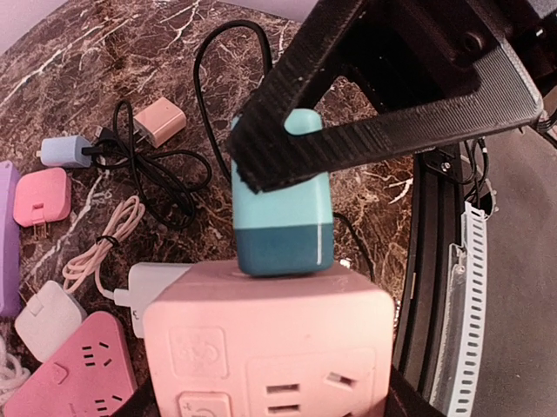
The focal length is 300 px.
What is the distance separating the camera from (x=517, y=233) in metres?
0.339

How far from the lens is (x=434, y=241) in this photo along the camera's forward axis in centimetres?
30.8

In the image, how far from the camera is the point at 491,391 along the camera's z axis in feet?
0.775

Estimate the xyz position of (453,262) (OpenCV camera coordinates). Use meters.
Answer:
(0.212, 0.061, 0.299)

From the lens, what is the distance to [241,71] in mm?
372

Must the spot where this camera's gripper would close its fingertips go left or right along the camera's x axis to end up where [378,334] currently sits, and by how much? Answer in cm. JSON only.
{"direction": "right", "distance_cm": 2.3}

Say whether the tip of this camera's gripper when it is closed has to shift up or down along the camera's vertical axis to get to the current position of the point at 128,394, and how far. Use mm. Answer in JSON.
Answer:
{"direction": "down", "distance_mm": 82}

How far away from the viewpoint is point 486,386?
239 millimetres

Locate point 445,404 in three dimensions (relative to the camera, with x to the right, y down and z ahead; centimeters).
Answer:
(18.0, 20.1, 22.6)

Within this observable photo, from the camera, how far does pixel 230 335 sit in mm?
62

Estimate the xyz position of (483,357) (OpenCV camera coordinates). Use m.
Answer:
(0.245, 0.170, 0.254)

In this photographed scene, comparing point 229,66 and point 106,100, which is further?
point 229,66

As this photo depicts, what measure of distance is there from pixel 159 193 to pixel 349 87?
297mm

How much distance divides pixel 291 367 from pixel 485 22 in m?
0.095

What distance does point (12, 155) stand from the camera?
262 mm

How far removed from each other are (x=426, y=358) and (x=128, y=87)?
0.464 meters

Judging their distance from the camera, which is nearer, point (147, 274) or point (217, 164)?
point (147, 274)

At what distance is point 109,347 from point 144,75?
1.070 ft

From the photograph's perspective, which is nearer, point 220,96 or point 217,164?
point 217,164

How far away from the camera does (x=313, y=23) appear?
65 mm

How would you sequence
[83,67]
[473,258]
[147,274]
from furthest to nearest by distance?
[83,67] → [473,258] → [147,274]

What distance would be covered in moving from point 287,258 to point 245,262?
0.011 metres

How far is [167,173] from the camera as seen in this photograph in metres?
0.255

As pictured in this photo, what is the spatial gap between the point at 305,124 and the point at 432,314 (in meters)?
0.286

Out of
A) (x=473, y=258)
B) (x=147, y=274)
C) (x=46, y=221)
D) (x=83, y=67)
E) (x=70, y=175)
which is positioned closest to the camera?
(x=147, y=274)

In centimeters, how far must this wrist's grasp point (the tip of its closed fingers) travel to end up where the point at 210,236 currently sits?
18.8

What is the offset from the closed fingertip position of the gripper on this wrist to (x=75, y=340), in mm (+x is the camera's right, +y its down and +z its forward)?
(-150, 44, 85)
